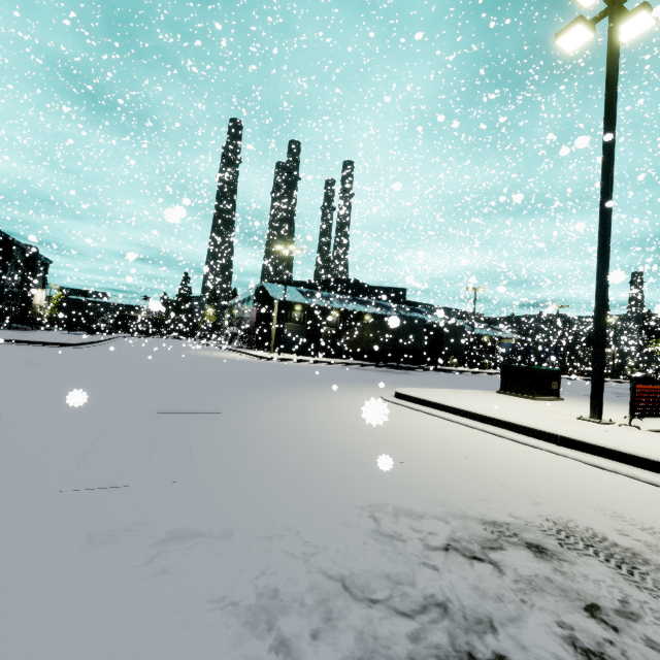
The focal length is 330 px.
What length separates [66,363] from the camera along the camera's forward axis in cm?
1172

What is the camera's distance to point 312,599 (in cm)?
182

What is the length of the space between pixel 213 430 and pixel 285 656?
376 cm

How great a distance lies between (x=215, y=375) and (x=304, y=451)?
8.51 metres

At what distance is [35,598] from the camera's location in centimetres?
166

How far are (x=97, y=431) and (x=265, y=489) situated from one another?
2.81 m

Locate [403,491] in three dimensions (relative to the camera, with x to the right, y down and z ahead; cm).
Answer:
(75, 164, 334)

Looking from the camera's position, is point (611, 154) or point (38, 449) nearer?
point (38, 449)

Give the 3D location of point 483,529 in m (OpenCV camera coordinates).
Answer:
(1.27, 1.66, 2.75)

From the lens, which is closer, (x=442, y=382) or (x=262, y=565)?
(x=262, y=565)

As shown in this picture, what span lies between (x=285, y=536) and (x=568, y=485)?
354 centimetres

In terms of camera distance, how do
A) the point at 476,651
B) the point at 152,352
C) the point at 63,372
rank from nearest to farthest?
the point at 476,651, the point at 63,372, the point at 152,352

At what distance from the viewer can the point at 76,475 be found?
3.04 m

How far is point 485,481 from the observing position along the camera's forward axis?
384 centimetres

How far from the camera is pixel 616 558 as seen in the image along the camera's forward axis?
8.18 ft

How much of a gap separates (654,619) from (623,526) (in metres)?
1.39

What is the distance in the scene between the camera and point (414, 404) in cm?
877

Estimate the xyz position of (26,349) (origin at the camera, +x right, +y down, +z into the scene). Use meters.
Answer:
(-14.80, 0.93, 16.08)

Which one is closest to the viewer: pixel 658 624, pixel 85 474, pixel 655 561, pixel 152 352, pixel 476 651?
pixel 476 651

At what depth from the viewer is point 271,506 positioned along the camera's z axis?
279cm

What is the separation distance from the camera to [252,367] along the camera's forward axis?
1697 cm

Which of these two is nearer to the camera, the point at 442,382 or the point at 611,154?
the point at 611,154

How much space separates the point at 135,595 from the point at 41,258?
95995 millimetres
